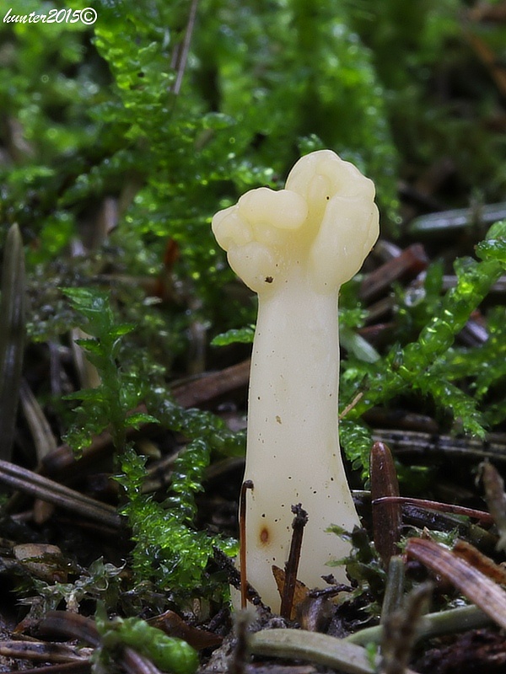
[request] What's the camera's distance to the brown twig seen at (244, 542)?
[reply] roughly 73 millimeters
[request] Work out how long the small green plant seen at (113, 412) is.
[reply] roughly 23 millimeters
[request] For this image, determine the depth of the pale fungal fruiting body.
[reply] roughly 75 millimeters
